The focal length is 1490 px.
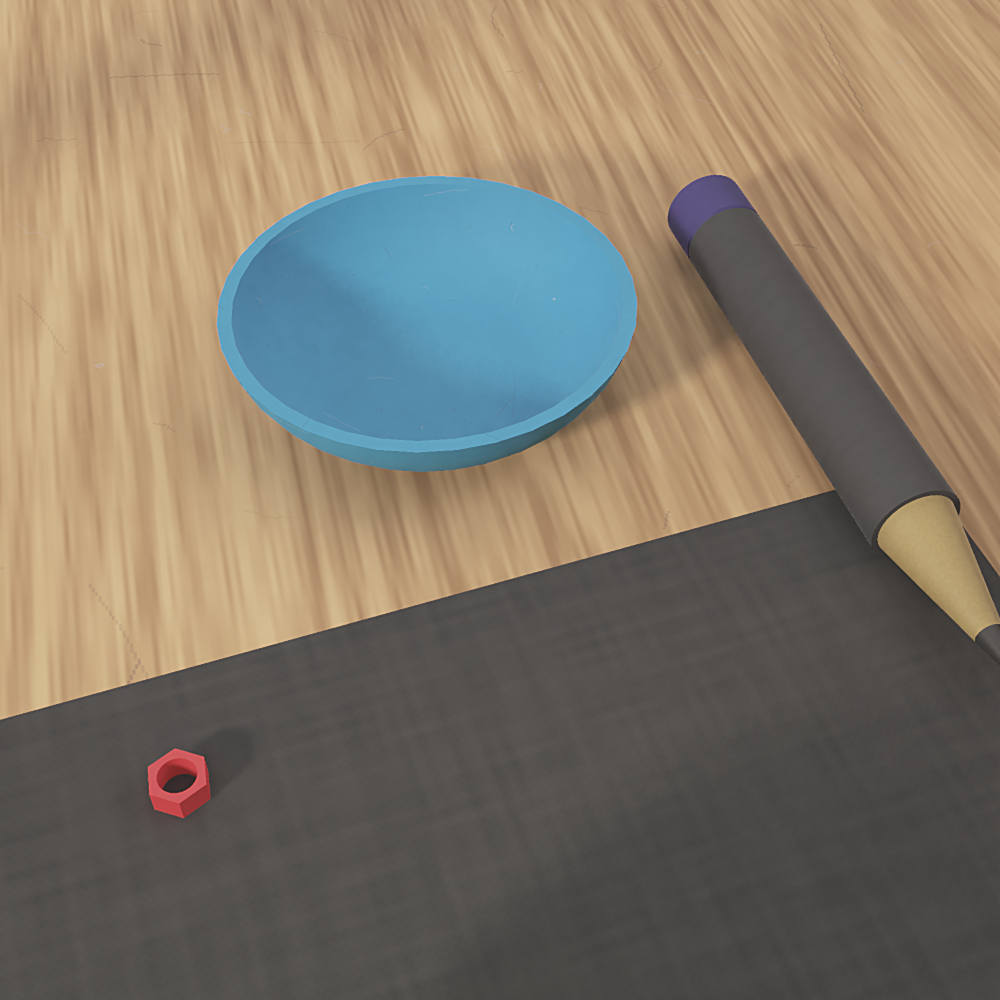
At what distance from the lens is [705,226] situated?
33.8 centimetres

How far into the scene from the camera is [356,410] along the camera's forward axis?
317 millimetres

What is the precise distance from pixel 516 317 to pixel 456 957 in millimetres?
150

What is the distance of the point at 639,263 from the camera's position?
1.166ft

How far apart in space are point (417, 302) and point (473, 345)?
1.9 cm

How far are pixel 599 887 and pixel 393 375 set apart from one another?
0.413 feet

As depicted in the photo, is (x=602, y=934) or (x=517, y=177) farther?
(x=517, y=177)

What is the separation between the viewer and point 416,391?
321 mm

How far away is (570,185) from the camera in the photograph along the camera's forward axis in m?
0.376

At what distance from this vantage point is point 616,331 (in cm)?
30.8

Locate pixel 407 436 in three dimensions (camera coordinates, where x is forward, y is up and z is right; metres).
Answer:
(0.312, 0.013, -0.019)

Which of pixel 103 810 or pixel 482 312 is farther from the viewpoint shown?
pixel 482 312

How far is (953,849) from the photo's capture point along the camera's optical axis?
0.823 feet

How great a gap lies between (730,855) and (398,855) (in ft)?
0.183

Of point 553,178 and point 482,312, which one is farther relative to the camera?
point 553,178

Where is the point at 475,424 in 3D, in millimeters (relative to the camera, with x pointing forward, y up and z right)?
(314, 16, -5)

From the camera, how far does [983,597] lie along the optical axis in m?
0.270
